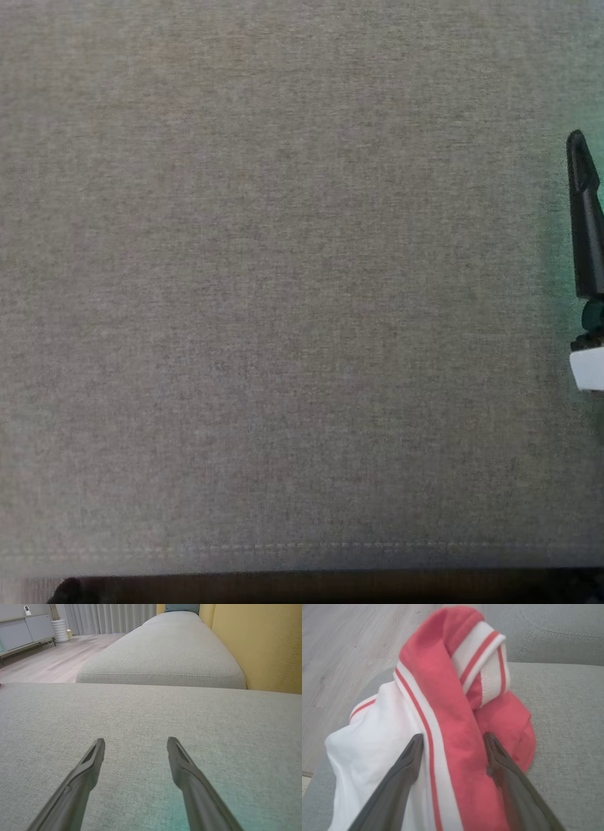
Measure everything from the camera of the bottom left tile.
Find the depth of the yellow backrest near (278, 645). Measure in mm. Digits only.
391
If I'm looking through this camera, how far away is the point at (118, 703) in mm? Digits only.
241
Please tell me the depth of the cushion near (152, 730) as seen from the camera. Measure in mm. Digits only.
182
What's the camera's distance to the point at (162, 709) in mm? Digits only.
223
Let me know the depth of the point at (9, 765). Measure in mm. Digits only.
140
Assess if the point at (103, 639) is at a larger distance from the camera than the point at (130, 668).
Yep
